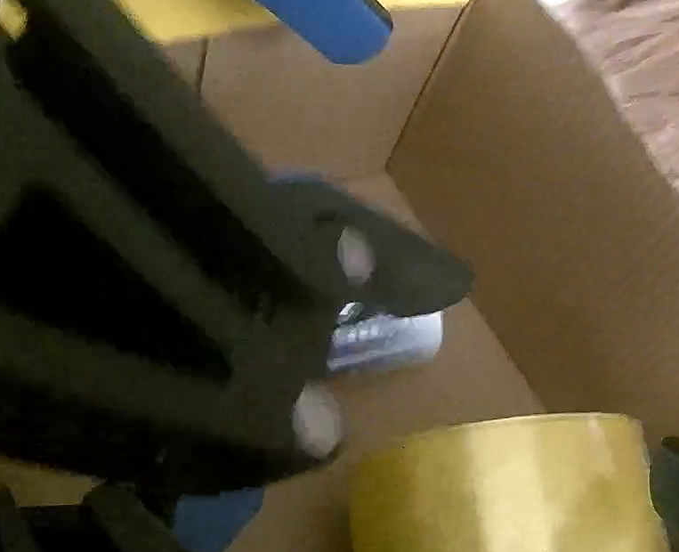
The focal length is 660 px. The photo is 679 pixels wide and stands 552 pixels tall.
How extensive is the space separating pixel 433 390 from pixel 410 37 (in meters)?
0.12

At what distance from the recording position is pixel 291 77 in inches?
8.08

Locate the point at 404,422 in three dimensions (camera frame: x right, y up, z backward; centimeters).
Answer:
(2.2, -5.1, -22.8)

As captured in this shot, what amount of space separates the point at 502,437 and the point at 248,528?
9.2 cm

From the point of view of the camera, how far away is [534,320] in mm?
226

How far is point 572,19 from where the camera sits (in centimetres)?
34.3

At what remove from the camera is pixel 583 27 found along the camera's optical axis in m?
0.33

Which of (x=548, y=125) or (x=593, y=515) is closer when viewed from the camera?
(x=593, y=515)

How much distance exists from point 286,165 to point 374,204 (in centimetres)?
4.5

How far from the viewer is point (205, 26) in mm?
168

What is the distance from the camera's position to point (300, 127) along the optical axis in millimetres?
232

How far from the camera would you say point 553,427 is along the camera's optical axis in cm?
14.7

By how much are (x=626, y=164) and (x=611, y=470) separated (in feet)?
0.28

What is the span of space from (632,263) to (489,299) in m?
0.07

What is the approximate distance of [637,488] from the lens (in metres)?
0.15

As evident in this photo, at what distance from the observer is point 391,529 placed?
0.15 meters

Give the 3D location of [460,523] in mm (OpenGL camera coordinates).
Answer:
(26, -56, -142)

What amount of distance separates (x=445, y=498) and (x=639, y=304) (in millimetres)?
85

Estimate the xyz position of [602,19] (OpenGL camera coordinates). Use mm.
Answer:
(138, 141, -322)
